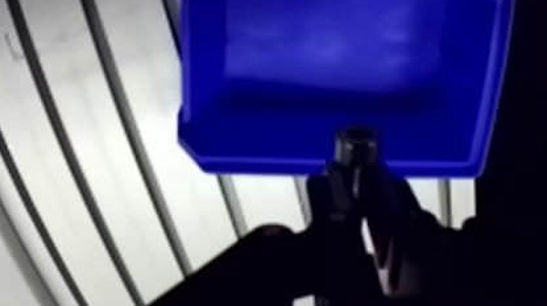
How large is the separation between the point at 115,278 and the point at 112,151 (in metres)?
0.114

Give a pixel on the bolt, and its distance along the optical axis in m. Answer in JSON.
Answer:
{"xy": [357, 145], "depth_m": 0.169}

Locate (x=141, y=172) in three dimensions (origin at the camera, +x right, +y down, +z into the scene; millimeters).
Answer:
(-91, 14, 341)

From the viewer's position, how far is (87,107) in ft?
1.030

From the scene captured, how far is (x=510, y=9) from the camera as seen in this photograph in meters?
0.223

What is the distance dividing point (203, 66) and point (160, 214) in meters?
0.126

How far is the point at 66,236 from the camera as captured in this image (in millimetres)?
358

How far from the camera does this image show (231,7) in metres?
0.290

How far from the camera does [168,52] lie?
301 mm

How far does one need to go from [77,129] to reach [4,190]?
0.279 ft

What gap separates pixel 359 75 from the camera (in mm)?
314

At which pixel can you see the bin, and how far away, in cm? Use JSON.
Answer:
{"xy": [262, 135], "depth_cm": 27.9}

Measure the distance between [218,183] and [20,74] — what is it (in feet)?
0.505

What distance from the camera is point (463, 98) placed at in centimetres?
27.4

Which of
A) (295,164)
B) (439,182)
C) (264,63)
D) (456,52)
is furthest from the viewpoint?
(439,182)

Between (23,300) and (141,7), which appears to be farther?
(23,300)

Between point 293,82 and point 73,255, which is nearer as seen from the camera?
point 293,82

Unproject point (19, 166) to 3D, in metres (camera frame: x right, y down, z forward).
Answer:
(-0.182, 0.011, 0.330)

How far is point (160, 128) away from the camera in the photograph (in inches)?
12.74
